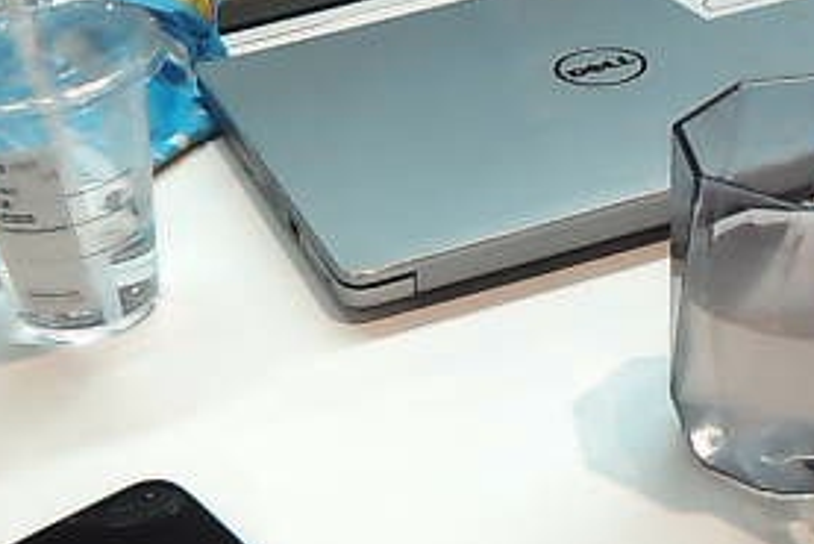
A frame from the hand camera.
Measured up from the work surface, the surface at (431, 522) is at 0.000 metres.
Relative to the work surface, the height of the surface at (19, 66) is 0.107 metres.
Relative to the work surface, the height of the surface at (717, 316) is 0.061 metres.
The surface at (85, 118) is 0.090 metres above the work surface.
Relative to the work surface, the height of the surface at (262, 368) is 0.000 metres.
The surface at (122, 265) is 0.027 metres above the work surface.
